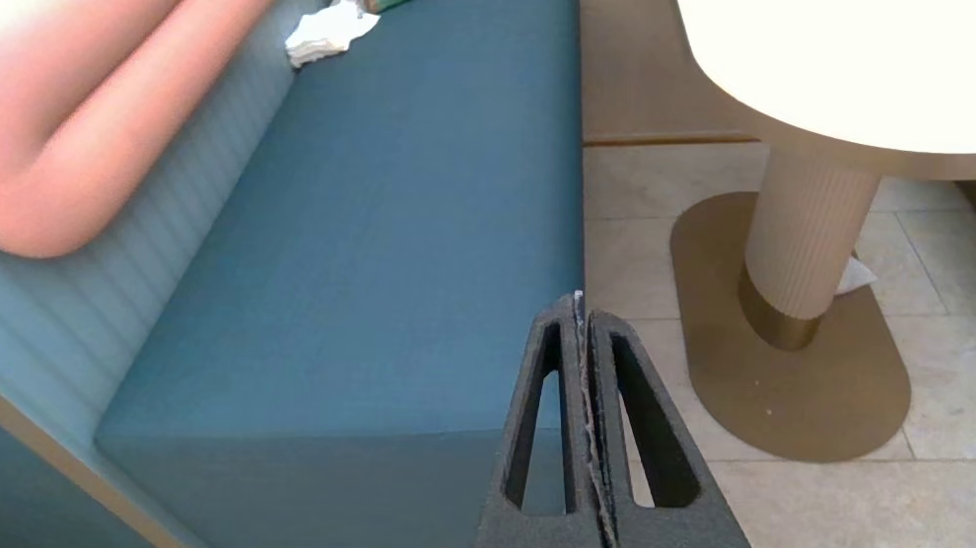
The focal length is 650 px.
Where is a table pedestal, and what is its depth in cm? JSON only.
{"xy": [796, 362], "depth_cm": 114.3}
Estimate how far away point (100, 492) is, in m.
0.69
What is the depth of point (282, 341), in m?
0.70
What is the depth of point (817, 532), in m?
0.95
